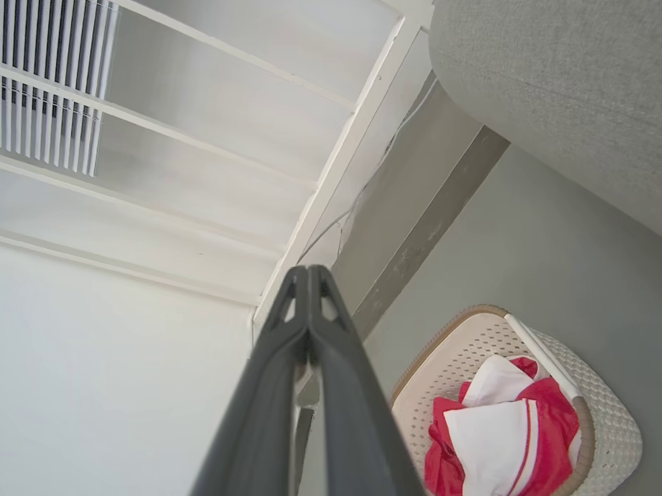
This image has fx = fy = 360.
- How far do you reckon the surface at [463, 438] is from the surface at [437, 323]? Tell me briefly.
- About 21.7 centimetres apart.
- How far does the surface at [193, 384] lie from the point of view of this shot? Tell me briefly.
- Around 92.5 centimetres.
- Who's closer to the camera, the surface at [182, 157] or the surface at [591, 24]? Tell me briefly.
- Should be the surface at [591, 24].
